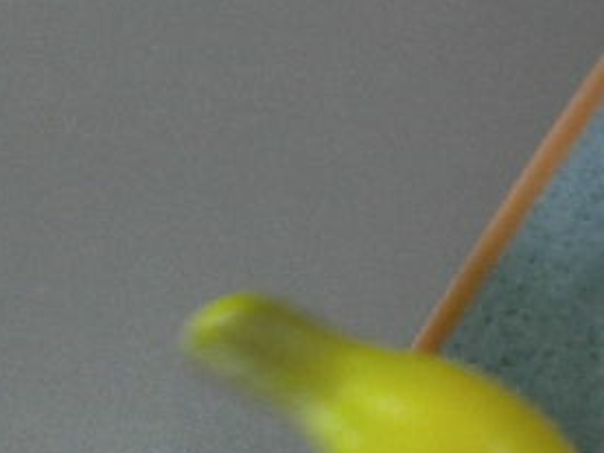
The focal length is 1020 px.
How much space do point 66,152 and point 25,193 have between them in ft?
0.066

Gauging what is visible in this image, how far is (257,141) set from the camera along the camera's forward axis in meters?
0.278

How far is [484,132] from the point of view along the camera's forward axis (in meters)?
0.246

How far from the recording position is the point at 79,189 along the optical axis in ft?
1.008

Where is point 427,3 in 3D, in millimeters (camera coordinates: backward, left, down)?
(-252, -31, -56)

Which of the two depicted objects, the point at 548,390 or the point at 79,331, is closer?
the point at 548,390

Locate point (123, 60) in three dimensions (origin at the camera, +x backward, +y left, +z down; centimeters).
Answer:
(-29.7, 5.0, -4.8)

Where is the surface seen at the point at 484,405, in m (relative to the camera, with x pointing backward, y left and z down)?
(-0.174, -0.031, 0.031)

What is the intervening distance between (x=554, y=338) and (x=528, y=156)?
57 millimetres

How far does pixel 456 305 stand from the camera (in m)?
0.219

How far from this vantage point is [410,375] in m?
0.179

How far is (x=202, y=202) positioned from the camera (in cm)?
28.7

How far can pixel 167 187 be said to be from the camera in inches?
11.51

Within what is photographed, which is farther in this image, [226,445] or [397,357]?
[226,445]

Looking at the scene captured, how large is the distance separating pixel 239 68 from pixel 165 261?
5.9cm

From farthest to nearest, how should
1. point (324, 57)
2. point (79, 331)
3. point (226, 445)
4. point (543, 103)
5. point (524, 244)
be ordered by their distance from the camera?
1. point (79, 331)
2. point (226, 445)
3. point (324, 57)
4. point (543, 103)
5. point (524, 244)

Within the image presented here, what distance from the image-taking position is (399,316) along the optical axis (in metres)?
0.260

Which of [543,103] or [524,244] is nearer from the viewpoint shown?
[524,244]

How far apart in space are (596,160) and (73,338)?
0.571ft

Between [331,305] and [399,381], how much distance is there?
0.092m

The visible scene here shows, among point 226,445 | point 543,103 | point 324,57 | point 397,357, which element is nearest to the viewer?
point 397,357

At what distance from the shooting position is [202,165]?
0.939ft

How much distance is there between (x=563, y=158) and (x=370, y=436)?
7.2 cm
